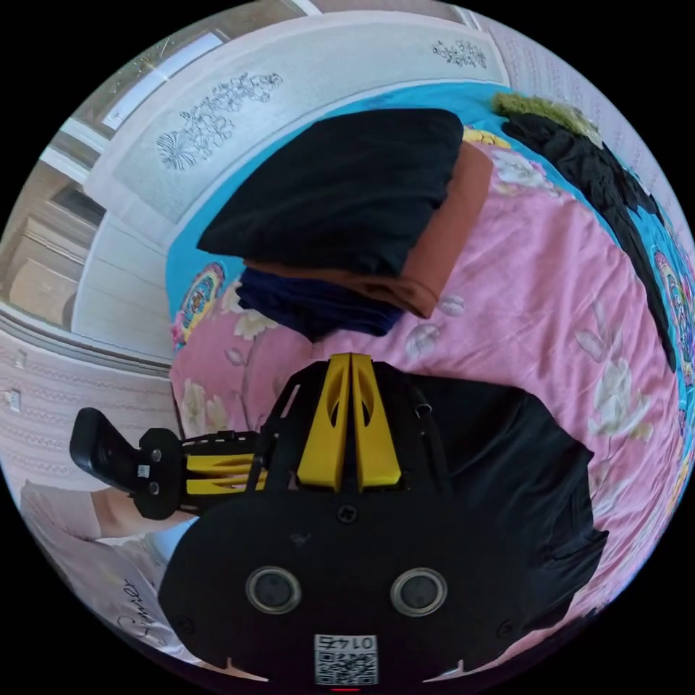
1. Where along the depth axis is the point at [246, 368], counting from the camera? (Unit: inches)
Approximately 7.9 inches.
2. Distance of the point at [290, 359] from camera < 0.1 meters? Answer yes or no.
no
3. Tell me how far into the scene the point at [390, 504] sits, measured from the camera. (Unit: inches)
Somewhere near 1.8 inches.
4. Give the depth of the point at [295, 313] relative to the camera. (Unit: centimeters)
Maybe 18.8 centimeters.
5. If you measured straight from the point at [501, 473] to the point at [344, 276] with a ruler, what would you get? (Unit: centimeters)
I get 18.0 centimeters.
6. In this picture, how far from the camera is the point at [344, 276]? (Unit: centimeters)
13.7 centimeters, roughly.
